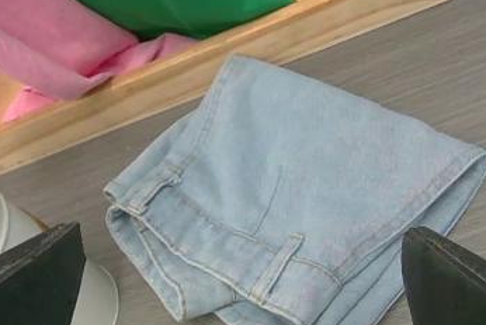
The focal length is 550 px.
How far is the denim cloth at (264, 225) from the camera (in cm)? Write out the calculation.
True span ≈ 21.0 cm
Opposite edges: (197, 315), (360, 98)
Span in the image = √((360 − 197)² + (315 − 98)²) = 271 px
Distance = focal length × true span ÷ span in the image = 550 × 21.0 ÷ 271 = 42.6 cm
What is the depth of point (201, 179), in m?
0.46
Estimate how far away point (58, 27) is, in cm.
50.5
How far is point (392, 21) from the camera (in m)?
0.51
